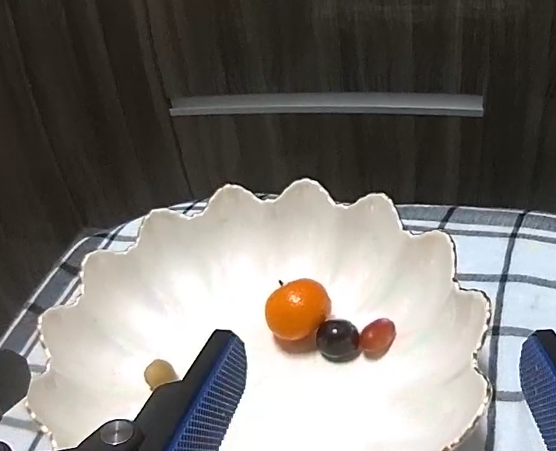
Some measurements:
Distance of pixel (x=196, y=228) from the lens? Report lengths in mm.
380mm.
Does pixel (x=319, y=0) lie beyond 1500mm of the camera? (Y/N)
N.
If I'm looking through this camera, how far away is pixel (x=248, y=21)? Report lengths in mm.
757mm.
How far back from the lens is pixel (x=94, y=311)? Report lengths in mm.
331mm.
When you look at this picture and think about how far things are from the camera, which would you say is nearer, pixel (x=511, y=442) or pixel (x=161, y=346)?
Pixel (x=511, y=442).
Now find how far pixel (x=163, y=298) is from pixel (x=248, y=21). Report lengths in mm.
558mm.
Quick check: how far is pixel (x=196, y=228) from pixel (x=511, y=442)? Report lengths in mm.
274mm.
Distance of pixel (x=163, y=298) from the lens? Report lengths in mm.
364mm.
